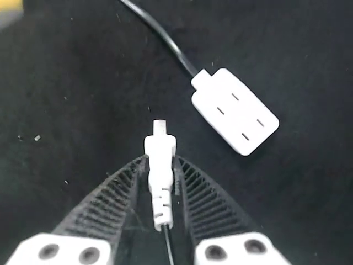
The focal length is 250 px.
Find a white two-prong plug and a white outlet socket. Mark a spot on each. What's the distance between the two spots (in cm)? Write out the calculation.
White two-prong plug: pixel (159, 145), depth: about 12.7 cm
White outlet socket: pixel (234, 116), depth: about 14.3 cm
Difference in the image plane: about 4.5 cm
Depth difference = 14.3 - 12.7 = 1.6 cm
Straight-line distance = sqrt(difference in the image plane^2 + depth difference^2) = sqrt(4.5^2 + 1.6^2) = 4.8 cm
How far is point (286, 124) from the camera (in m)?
0.164
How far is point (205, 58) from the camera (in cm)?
16.7
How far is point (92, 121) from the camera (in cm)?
17.4
